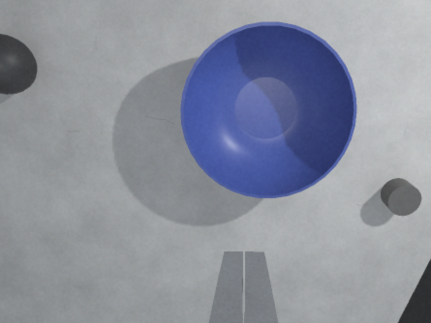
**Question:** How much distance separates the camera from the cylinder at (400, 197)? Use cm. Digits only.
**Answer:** 38.3

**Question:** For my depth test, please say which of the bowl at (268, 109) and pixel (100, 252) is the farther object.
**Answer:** pixel (100, 252)

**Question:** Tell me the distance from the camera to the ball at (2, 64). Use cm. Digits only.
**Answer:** 35.0

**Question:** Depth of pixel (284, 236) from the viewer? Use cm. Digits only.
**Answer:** 43.6

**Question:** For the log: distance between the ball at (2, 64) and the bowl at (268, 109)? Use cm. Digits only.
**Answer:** 25.7

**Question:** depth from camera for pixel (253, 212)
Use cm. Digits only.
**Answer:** 43.0

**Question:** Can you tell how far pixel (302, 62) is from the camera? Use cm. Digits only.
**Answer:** 35.9

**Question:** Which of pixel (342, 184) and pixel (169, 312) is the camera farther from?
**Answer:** pixel (169, 312)

